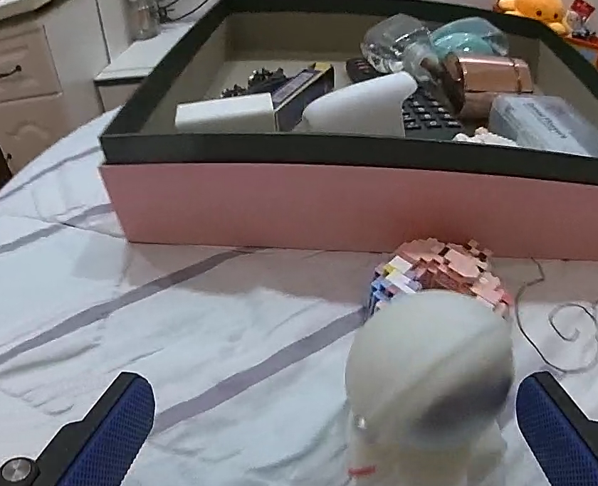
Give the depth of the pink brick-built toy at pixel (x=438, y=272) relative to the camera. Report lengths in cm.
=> 16.3 centimetres
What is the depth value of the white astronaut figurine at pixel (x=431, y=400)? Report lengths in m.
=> 0.089 metres
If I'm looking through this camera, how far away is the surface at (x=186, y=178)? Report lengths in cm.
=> 17.7 centimetres
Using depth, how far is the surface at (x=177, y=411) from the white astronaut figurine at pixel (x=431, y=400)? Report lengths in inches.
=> 3.8 inches
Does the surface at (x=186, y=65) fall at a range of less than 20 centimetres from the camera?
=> nope
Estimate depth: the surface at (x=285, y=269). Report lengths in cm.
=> 19.2 centimetres
